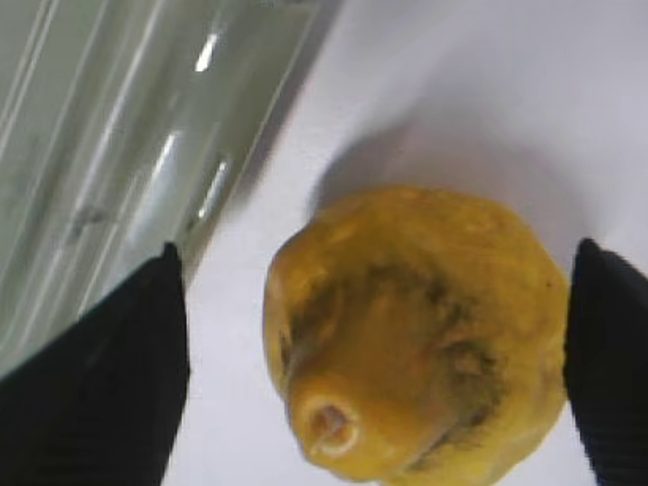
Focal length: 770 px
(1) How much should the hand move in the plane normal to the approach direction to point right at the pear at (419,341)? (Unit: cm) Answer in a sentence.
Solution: To center the pear at (419,341) on the tool axis, the gripper moves 1.0 cm to the right and 3.1 cm down.
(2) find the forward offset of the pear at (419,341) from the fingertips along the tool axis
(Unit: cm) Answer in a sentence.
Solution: The along-axis distance from the fingertips to the pear at (419,341) works out to 2.9 cm.
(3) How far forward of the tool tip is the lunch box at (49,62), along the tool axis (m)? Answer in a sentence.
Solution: Only counting the approach direction, the lunch box at (49,62) is forward of the fingertip plane by 0.104 m.
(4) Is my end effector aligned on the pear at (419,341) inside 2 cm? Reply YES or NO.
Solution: NO
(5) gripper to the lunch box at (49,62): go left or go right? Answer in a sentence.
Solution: Relative to the gripper, the lunch box at (49,62) is on the left.
